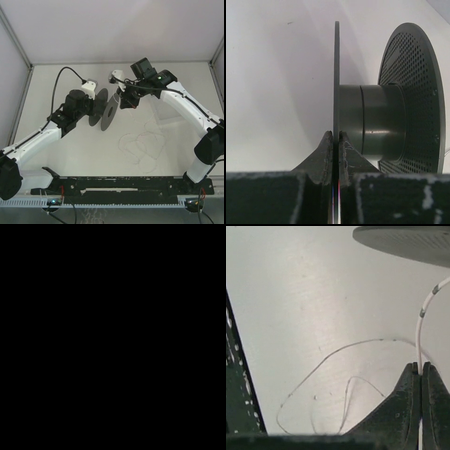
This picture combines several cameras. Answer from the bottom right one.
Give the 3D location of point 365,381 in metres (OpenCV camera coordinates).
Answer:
(0.031, 0.048, 0.384)

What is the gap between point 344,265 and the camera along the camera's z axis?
1.255ft

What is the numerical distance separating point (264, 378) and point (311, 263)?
0.141 metres

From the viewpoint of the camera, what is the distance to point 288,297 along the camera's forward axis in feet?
1.343

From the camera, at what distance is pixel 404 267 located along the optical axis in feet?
1.177

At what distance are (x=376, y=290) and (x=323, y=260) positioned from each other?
0.224ft

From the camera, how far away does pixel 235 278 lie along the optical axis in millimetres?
430

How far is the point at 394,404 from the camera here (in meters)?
0.096

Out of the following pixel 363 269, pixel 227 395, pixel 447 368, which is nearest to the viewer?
pixel 447 368

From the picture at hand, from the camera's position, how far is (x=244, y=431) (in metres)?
0.440

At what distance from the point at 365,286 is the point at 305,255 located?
7.6cm

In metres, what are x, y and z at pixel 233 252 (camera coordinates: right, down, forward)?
(-0.114, -0.097, 0.428)

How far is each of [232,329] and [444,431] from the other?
38.9 cm

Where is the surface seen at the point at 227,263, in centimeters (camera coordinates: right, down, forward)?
(-12.0, -8.4, 43.2)

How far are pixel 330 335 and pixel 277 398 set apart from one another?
97 mm

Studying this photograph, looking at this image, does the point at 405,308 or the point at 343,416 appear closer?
the point at 405,308

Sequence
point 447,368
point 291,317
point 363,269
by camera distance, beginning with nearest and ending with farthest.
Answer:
point 447,368 < point 363,269 < point 291,317

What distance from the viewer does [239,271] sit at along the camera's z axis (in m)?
0.428

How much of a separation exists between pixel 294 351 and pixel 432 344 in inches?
6.16

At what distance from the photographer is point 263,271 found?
417 millimetres

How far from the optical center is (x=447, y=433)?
0.242 feet

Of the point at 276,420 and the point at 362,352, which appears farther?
the point at 276,420

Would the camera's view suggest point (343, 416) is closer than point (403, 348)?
No
